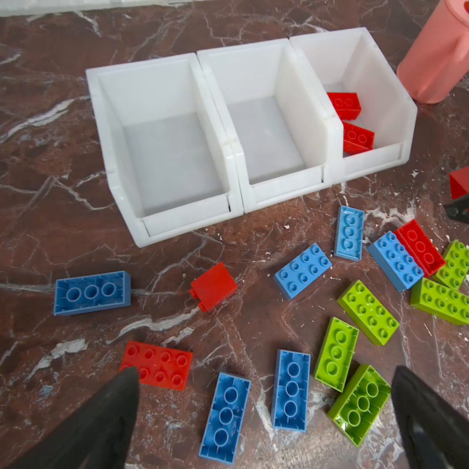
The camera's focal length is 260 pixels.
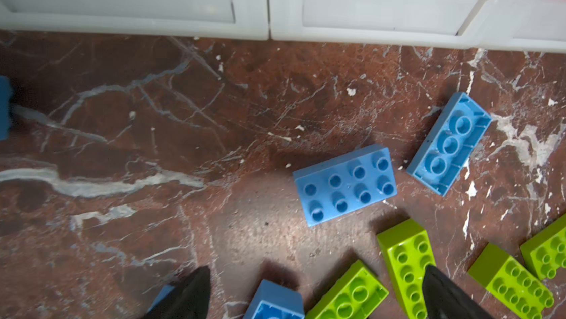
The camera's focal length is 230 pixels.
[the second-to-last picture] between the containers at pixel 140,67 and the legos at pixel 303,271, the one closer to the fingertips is the legos.
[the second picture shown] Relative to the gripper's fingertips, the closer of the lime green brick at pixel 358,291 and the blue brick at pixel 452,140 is the lime green brick.
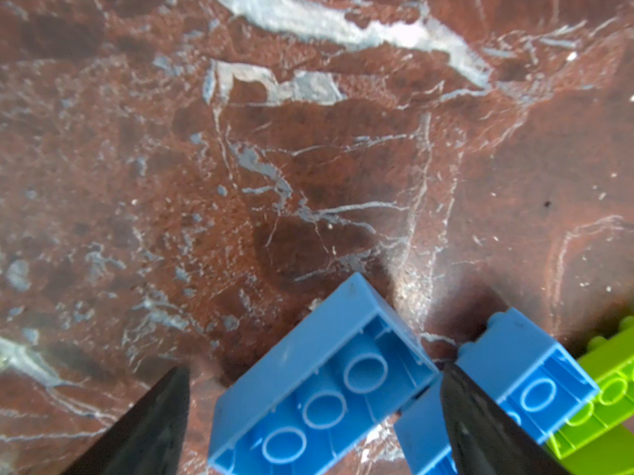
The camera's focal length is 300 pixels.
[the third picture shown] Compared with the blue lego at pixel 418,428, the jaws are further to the left in the image.
